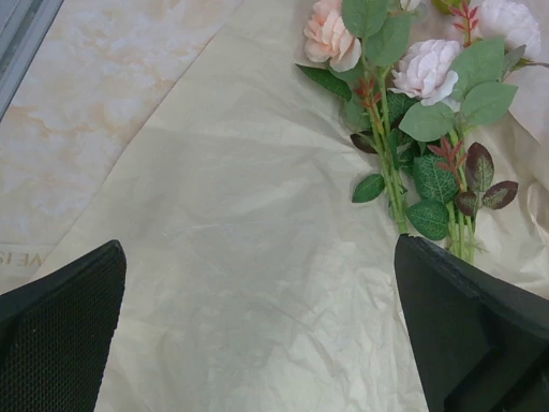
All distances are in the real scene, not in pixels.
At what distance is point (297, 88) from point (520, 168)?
194 mm

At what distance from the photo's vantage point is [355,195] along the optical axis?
0.364 metres

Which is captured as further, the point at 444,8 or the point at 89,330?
the point at 444,8

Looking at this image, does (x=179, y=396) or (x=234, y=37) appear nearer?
(x=179, y=396)

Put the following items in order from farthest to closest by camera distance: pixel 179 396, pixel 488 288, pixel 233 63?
pixel 233 63 > pixel 179 396 > pixel 488 288

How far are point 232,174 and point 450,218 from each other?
0.172 metres

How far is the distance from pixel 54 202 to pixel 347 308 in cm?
23.2

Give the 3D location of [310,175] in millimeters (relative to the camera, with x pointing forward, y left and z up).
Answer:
(367, -28, 24)

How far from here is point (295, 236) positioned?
1.171 feet

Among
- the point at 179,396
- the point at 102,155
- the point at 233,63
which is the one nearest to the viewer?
the point at 179,396

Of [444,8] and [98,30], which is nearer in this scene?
[98,30]

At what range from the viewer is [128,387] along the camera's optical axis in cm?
32.5

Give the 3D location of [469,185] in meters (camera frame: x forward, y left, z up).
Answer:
(0.356, -0.149, 0.016)

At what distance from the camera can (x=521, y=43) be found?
348 mm

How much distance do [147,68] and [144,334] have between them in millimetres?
204

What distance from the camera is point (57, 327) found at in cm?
9.8

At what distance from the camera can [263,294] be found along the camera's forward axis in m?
0.346

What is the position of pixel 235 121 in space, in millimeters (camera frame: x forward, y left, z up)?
(366, 31, 67)

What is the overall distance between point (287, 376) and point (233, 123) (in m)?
0.194

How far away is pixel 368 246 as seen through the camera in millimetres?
360

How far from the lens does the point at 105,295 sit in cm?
12.8

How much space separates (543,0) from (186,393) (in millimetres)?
462

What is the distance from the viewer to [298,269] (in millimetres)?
353
